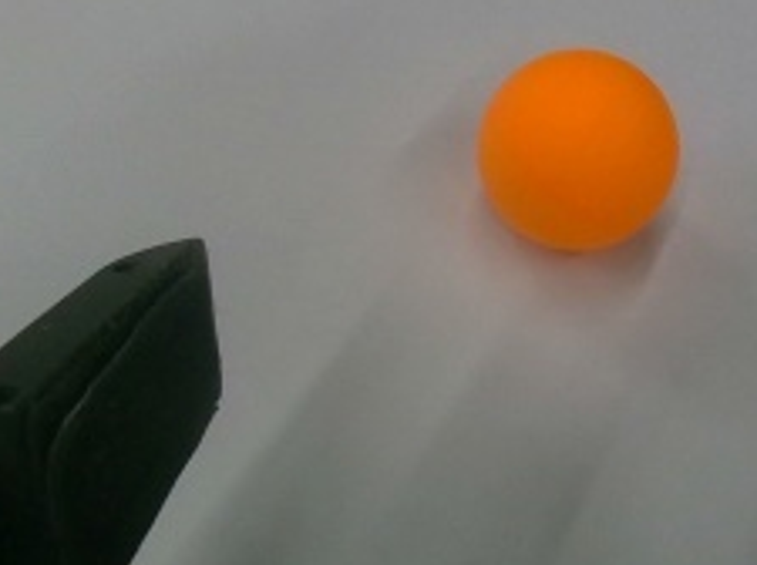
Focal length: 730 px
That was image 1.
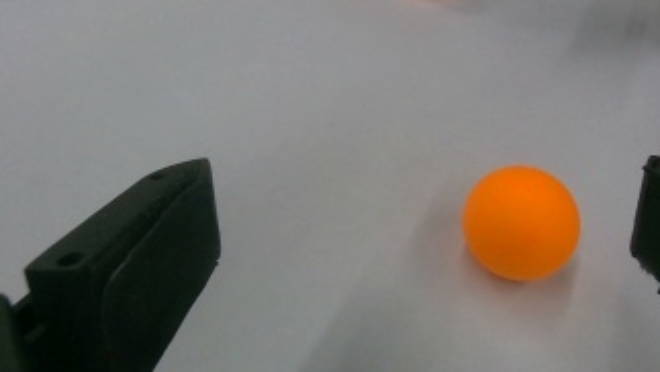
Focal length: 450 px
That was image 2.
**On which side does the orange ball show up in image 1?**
Right.

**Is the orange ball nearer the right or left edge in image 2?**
Right.

